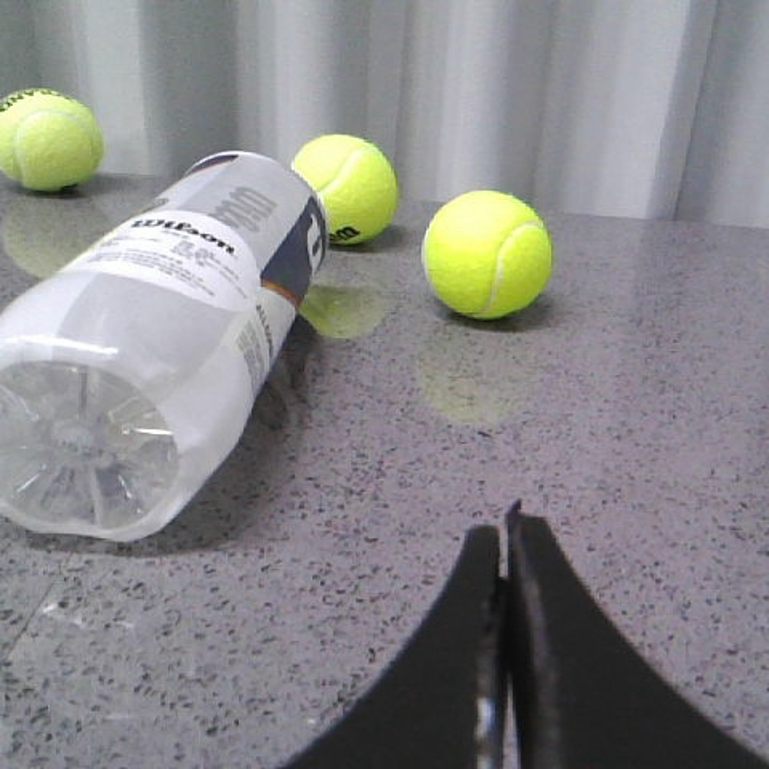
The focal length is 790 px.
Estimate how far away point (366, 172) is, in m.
0.477
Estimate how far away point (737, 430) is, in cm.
33.9
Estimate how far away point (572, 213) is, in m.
0.663
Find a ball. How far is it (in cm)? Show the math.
Position in the image: (45, 144)
Endpoints: (45, 88), (45, 191)
Size in pixels = 191 - 88 = 103 px
Actual size ≈ 6.6 cm
Distance = focal length * actual size / size in pixels = 790 * 6.6 / 103 = 50.6 cm
